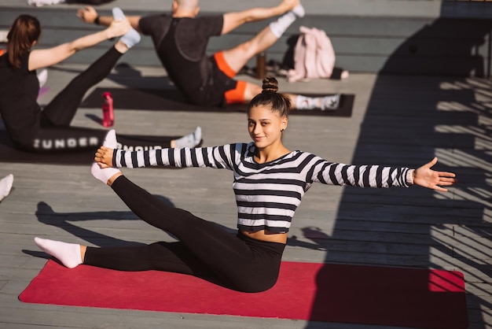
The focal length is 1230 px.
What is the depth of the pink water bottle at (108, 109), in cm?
1145.7
